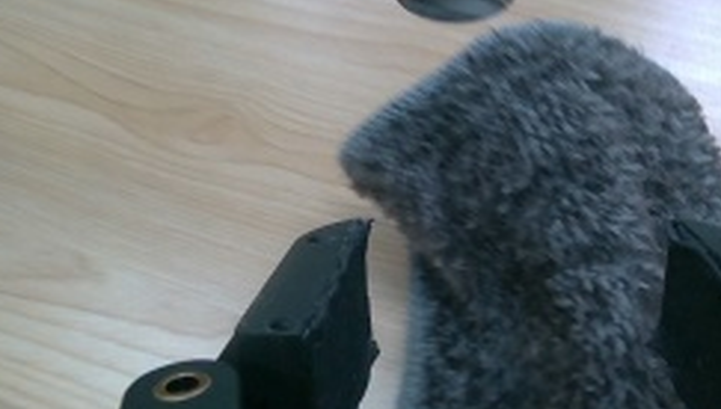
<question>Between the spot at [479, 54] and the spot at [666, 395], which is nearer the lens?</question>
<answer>the spot at [666, 395]</answer>
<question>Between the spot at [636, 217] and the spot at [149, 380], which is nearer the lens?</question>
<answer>the spot at [149, 380]</answer>
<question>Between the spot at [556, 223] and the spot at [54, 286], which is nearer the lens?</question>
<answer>the spot at [556, 223]</answer>
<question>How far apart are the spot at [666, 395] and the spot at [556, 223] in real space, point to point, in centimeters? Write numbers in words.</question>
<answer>four centimetres</answer>
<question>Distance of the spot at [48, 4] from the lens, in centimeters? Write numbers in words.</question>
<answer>twenty-seven centimetres</answer>
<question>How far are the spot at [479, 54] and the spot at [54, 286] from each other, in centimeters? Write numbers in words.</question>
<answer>thirteen centimetres</answer>
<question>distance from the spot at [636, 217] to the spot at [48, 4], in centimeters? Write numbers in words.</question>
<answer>twenty-four centimetres</answer>
